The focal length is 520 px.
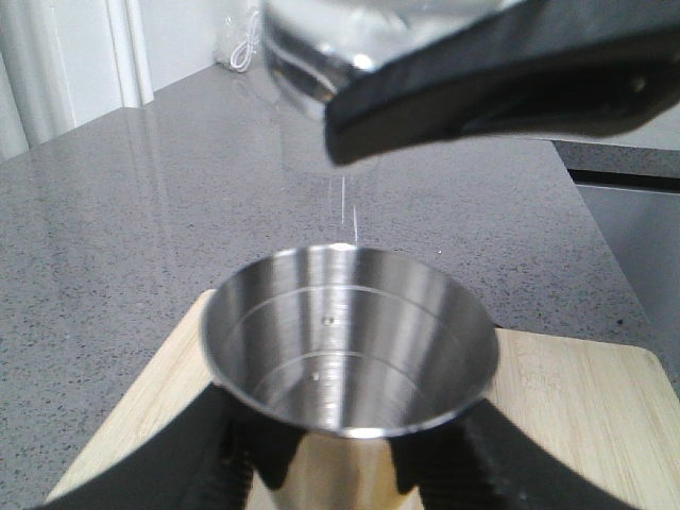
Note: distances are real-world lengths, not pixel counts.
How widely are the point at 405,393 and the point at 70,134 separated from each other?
2.191ft

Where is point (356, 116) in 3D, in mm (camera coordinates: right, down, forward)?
(3, -20, 88)

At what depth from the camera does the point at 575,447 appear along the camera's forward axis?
0.24 m

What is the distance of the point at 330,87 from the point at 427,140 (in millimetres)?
24

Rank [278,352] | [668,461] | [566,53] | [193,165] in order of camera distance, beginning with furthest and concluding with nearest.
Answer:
[193,165]
[668,461]
[278,352]
[566,53]

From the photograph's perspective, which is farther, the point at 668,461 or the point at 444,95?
the point at 668,461

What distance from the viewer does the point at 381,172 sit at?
1.940ft

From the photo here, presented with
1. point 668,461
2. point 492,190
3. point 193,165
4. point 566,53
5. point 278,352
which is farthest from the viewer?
point 193,165

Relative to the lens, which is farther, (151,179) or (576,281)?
(151,179)

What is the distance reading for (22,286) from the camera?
1.232ft

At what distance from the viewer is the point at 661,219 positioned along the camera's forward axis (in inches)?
28.78

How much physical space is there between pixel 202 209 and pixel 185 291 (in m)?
0.14

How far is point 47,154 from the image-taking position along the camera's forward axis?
0.61 metres

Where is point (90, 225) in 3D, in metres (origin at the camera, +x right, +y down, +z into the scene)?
(-0.217, -0.007, 0.459)

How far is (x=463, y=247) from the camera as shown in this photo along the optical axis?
44.4 centimetres

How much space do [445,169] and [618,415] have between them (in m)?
0.39

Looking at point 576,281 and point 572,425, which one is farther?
point 576,281

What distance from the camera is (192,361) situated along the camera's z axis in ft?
0.94

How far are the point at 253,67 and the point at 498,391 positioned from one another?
948 mm

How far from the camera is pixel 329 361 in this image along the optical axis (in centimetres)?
13.8

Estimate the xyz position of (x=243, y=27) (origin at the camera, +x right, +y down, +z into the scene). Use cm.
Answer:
(-19.4, -41.5, 105.8)

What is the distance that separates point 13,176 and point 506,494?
604 millimetres

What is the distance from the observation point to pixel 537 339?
310mm
